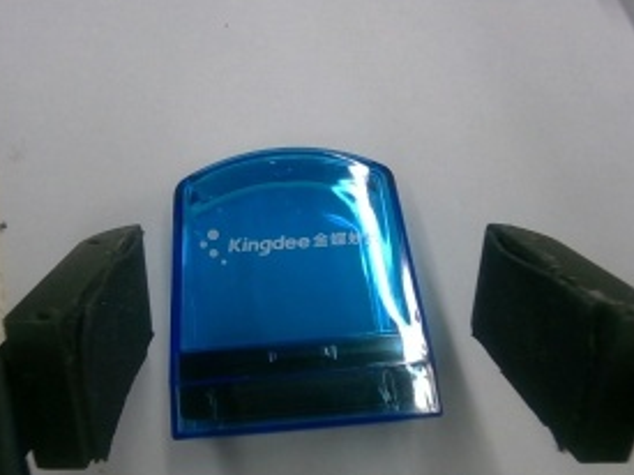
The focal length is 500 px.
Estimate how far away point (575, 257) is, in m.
0.080
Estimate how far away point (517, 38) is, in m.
0.140
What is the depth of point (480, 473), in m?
0.106
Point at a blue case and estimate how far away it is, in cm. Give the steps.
Location: (303, 353)
Opposite edges: (282, 151), (307, 424)
Span in the image = √((307 − 282)² + (424 − 151)²) = 274 px
Physical span ≈ 5.7 cm
Depth = focal length × physical span ÷ span in the image = 500 × 5.7 ÷ 274 = 10.4 cm
